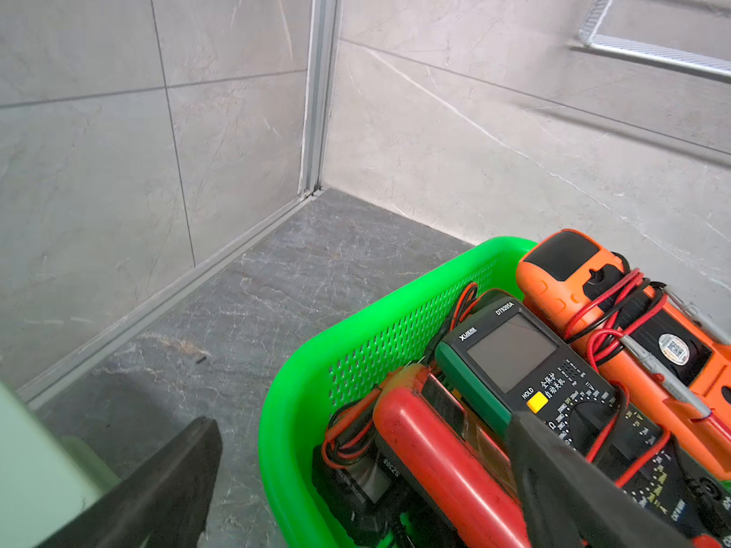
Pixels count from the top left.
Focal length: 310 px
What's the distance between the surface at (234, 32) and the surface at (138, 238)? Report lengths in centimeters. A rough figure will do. Around 25 cm, point to point.
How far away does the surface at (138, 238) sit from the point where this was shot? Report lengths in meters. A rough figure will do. Depth: 0.34 m.
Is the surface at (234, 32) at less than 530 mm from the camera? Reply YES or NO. YES
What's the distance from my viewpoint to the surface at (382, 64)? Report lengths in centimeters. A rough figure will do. The camera is 48 cm from the surface at (382, 64).
